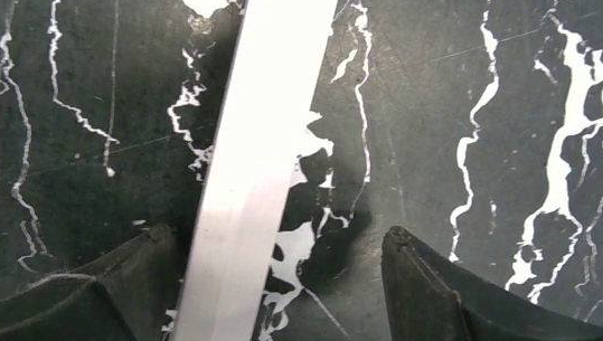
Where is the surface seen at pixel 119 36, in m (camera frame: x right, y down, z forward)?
(-0.052, -0.038, 0.138)

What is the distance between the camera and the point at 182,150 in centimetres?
14.8

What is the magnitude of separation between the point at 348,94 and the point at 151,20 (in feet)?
0.20

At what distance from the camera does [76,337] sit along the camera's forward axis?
0.08 m

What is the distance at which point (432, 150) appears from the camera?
16.2 centimetres

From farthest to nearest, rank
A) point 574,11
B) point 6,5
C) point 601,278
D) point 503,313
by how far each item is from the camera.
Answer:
point 601,278, point 574,11, point 6,5, point 503,313

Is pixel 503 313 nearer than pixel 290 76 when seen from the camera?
Yes

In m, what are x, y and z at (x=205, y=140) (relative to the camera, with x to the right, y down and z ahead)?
(-0.029, -0.009, 0.149)

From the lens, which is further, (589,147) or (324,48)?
(589,147)

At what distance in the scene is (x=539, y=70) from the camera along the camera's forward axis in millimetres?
163

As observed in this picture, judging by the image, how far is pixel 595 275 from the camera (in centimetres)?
18.5

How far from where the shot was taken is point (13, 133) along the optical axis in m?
0.14

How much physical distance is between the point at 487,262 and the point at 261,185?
90mm

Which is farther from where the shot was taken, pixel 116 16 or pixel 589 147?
pixel 589 147

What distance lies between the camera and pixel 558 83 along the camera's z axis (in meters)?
0.17

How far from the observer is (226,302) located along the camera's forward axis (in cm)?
14.7

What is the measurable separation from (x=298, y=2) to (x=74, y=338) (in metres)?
0.10

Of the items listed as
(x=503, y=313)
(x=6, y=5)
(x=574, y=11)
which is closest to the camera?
(x=503, y=313)

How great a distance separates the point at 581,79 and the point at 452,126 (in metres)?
0.05

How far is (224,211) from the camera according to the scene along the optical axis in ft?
0.46

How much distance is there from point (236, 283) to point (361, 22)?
8.8cm

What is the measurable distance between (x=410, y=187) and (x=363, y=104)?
0.107 feet

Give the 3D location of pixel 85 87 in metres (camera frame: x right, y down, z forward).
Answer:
(-0.062, -0.024, 0.140)
